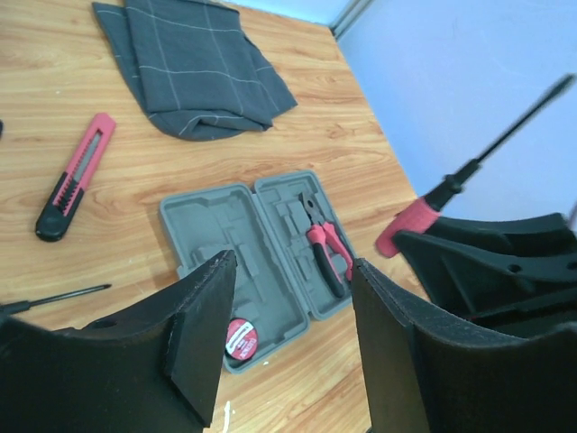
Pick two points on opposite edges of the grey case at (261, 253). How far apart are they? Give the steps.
Actual size: about 20.1 cm
Edges: (228, 186), (302, 334)
Size in pixels = sqrt((302 - 228)^2 + (334 - 186)^2) = 165 px
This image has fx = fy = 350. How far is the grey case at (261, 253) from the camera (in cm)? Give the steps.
Distance = focal length * actual size / size in pixels = 350 * 20.1 / 165 = 42.6 cm
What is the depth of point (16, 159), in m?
0.333
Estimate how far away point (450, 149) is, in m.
0.723
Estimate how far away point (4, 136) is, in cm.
33.4
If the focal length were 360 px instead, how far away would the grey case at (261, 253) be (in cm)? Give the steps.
Distance = focal length * actual size / size in pixels = 360 * 20.1 / 165 = 43.9 cm
